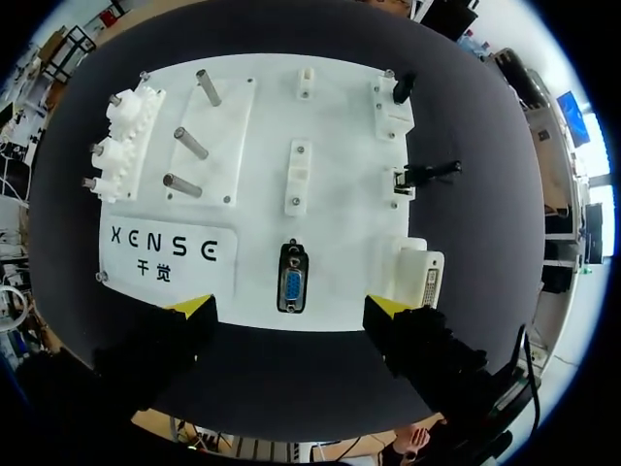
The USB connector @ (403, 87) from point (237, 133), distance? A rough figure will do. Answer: approx. 14 cm
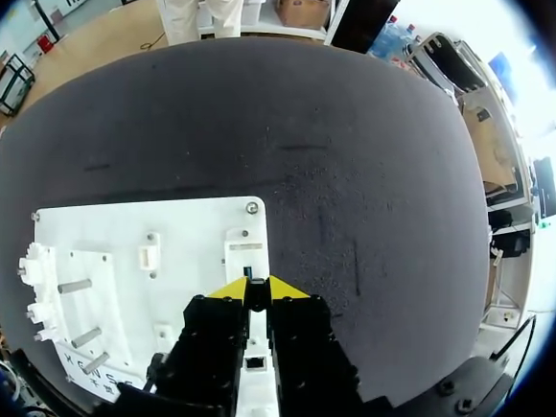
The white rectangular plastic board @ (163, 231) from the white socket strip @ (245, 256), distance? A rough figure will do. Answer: approx. 7 cm
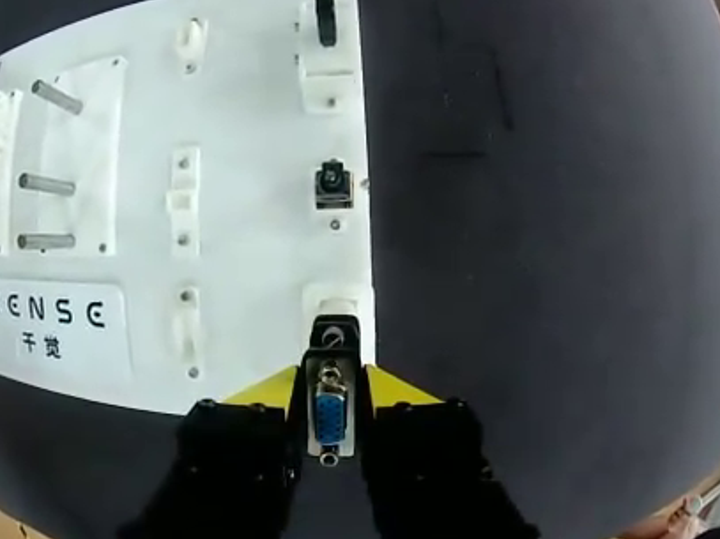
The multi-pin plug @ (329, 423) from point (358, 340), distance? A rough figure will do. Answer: approx. 3 cm
